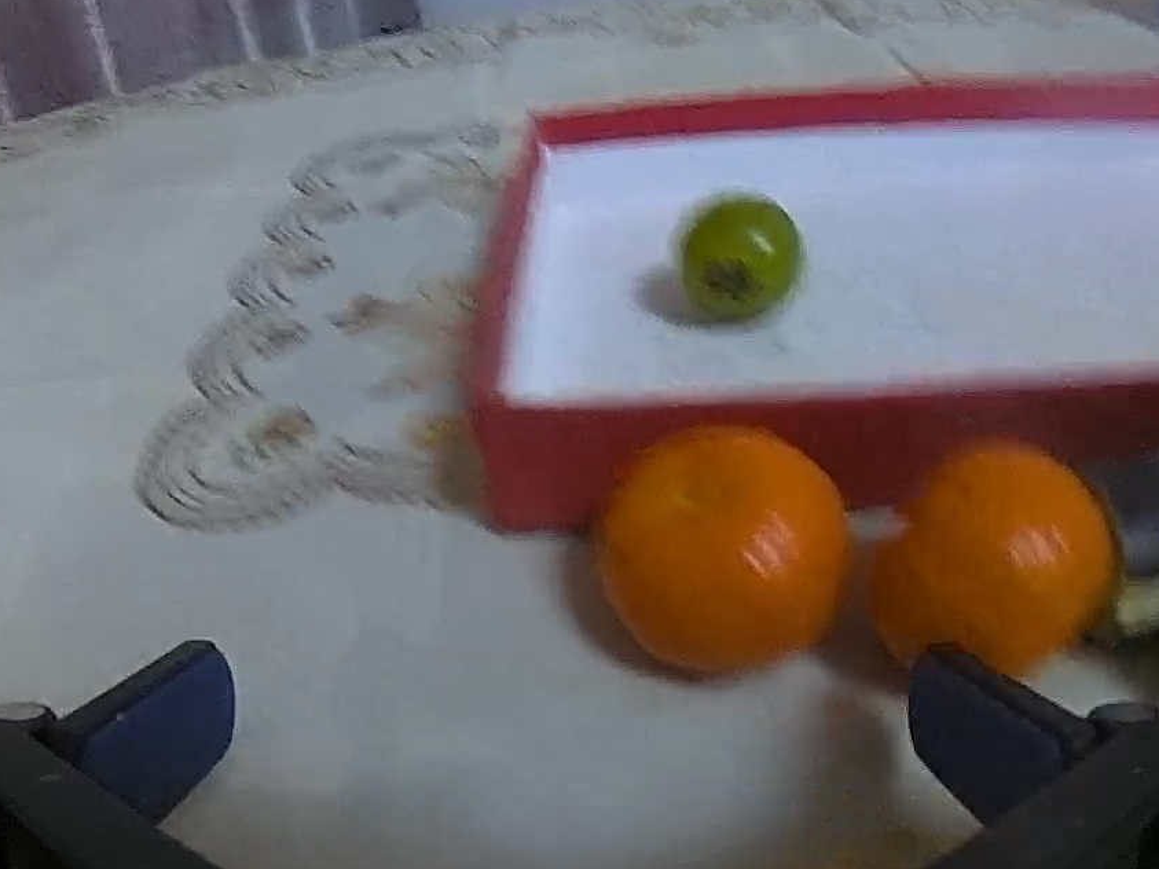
| object width the small green round fruit at (x=741, y=246) | 32 millimetres |
| 3D distance between the small green round fruit at (x=741, y=246) and the red box at (x=550, y=457) | 86 millimetres |
| the red box distance to camera | 211 millimetres |
